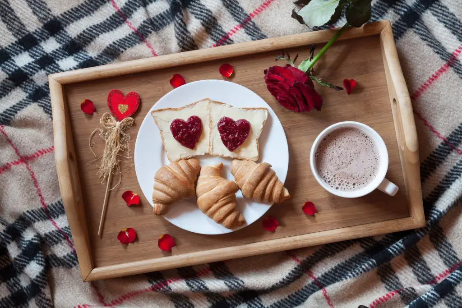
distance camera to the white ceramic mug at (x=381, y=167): 82.7 centimeters
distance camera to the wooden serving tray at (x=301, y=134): 86.7 centimeters
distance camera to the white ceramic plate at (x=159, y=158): 86.0 centimeters
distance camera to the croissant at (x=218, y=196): 82.7 centimeters
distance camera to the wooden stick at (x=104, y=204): 86.5 centimeters
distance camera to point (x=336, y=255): 91.3 centimeters
